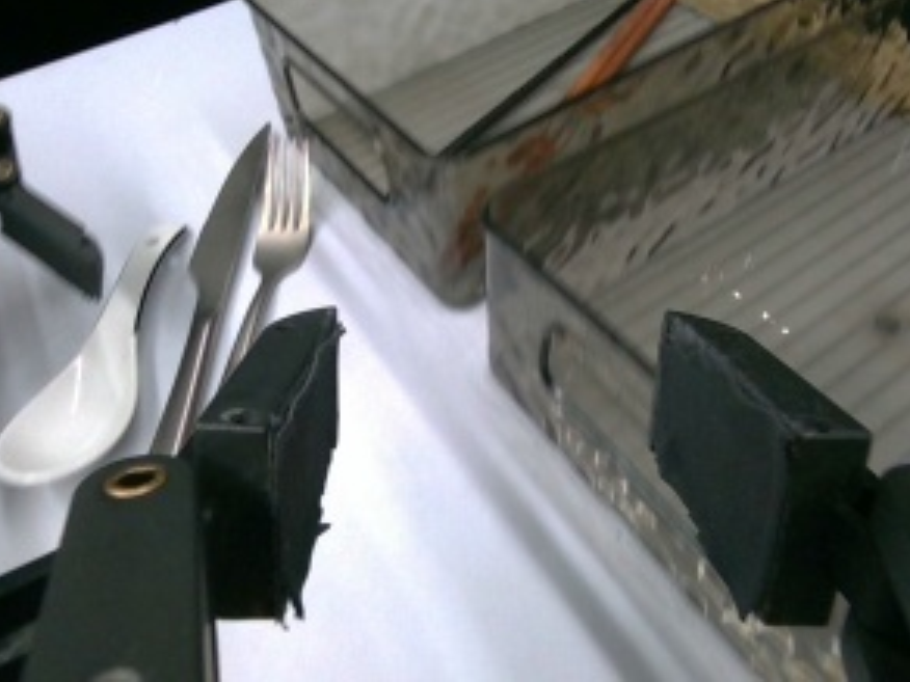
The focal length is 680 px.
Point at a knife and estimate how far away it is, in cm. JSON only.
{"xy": [222, 238], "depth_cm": 30.0}
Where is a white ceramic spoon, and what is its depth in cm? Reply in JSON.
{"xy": [70, 425], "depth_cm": 23.6}
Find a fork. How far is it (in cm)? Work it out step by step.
Location: (285, 197)
Endpoints: (252, 252), (301, 262)
Span in the image = sqrt((301 - 252)^2 + (262 - 252)^2) = 50 px
Actual span ≈ 2.3 cm
Depth = focal length * actual span / span in the image = 680 * 2.3 / 50 = 31.3 cm
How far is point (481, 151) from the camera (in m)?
0.210
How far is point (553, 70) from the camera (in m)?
0.362
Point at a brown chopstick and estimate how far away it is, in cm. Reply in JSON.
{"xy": [652, 7], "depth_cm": 39.2}
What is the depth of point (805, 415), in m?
0.070
